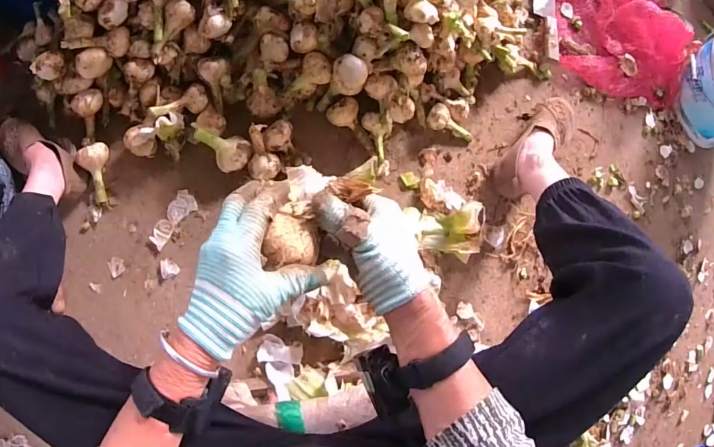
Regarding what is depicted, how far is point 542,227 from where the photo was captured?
0.52 metres

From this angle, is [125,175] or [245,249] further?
[125,175]

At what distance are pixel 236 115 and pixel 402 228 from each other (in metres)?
0.42

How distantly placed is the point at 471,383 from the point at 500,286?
401 millimetres

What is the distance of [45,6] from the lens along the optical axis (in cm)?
54.4

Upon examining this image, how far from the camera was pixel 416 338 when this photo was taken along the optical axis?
0.35 meters

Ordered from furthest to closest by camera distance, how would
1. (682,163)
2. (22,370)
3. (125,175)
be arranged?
(682,163)
(125,175)
(22,370)

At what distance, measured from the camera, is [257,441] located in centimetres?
39.0

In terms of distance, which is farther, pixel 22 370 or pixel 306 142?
pixel 306 142

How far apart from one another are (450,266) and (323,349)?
0.25m

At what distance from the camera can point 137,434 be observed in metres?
0.27

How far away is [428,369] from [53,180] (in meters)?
0.60

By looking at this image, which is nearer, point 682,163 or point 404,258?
point 404,258

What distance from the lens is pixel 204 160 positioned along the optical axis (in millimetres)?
667

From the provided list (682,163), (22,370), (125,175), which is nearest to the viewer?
(22,370)

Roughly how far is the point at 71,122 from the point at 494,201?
2.564 ft

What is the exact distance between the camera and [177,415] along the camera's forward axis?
283 millimetres

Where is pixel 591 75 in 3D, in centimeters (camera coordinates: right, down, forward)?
(49.1, -29.3, 73.7)

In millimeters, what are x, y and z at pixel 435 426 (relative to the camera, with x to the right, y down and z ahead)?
(74, 177, 339)

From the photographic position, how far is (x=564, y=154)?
2.363 feet

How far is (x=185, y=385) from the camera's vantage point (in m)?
0.29

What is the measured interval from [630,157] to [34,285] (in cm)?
104.0

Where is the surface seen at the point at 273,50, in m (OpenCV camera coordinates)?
(-0.121, -0.261, 0.593)
